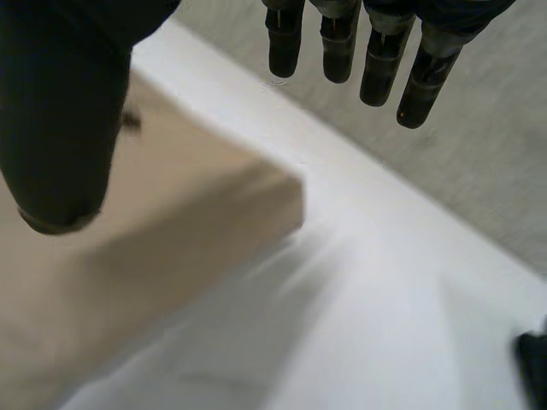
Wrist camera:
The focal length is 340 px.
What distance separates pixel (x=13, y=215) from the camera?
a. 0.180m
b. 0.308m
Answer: a
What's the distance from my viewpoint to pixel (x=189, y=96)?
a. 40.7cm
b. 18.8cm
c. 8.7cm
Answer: a
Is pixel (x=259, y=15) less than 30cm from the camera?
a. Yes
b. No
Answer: b
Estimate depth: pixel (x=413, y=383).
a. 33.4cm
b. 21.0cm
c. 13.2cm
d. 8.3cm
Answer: b
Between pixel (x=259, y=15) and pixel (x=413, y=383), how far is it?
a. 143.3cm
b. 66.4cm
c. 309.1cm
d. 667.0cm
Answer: b
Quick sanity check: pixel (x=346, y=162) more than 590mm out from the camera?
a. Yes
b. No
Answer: b
